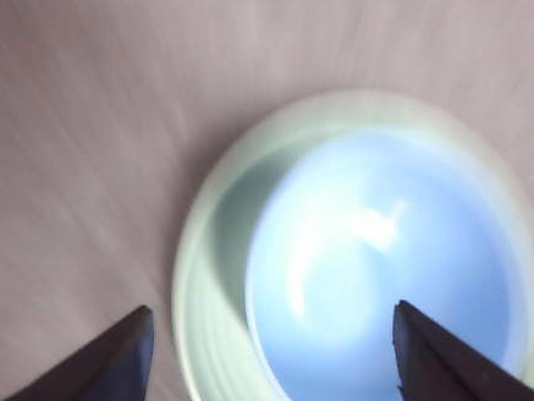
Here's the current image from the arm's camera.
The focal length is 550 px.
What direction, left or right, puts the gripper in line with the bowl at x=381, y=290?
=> right
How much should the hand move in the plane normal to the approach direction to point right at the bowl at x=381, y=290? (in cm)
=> right 5.9, down 9.3
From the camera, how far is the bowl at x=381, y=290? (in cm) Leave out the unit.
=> 31.2
